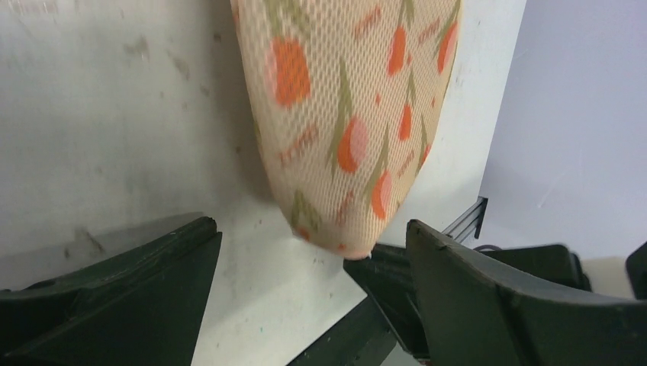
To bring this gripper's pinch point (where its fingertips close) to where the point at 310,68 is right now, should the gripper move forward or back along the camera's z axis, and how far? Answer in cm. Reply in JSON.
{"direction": "back", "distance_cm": 3.2}

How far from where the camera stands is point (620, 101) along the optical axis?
1.677 feet

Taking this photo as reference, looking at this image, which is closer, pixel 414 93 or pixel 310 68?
pixel 310 68

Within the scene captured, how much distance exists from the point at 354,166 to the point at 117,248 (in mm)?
103

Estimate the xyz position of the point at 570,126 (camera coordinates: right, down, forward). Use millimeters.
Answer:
(424, -103, 556)

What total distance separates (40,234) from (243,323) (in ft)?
0.401

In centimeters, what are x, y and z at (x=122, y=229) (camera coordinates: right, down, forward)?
(-7.7, 1.7, 12.7)

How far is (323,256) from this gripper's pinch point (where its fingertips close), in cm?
10.6

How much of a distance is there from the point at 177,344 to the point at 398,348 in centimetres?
43.0

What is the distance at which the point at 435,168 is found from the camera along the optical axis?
390 mm

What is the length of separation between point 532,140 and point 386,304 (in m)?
0.546

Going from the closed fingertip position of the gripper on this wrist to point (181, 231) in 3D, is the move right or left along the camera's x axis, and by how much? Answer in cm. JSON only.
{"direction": "left", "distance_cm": 4.6}

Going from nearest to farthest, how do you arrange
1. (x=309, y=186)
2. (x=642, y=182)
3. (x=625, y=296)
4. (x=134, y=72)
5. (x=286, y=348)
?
(x=134, y=72)
(x=309, y=186)
(x=625, y=296)
(x=286, y=348)
(x=642, y=182)

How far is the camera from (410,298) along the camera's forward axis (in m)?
0.188

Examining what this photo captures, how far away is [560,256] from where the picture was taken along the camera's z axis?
0.588ft

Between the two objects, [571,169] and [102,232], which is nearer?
[102,232]

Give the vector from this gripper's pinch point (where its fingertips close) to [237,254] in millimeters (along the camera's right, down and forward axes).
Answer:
(-40, 19, 29)

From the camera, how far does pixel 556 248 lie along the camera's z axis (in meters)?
0.182

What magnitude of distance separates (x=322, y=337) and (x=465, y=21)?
0.341 metres

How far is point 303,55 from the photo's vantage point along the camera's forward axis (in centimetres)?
11.4

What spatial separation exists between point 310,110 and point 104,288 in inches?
3.33

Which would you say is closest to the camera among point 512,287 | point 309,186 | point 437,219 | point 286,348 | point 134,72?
point 512,287

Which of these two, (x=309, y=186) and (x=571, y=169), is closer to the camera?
(x=309, y=186)

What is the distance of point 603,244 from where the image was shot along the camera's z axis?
566 mm

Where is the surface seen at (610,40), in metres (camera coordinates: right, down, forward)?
(0.445, -0.227, 0.503)

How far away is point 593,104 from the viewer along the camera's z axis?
53.1 centimetres

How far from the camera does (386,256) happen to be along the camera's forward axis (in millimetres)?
194
